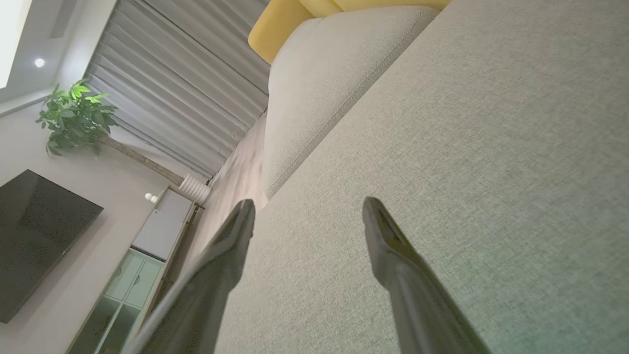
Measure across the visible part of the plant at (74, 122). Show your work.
Physical size ≈ 76.7 cm
Opposite edges: (56, 155), (92, 93)
Size in the image = √((92 − 56)² + (155 − 93)²) = 72 px
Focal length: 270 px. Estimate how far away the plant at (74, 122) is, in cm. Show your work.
Distance = focal length × physical size / size in the image = 270 × 76.7 / 72 = 287.6 cm
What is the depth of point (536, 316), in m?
0.116
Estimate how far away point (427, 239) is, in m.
0.175
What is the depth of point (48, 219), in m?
2.179
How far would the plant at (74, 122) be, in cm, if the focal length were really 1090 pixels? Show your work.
Distance = focal length × physical size / size in the image = 1090 × 76.7 / 72 = 1161.2 cm
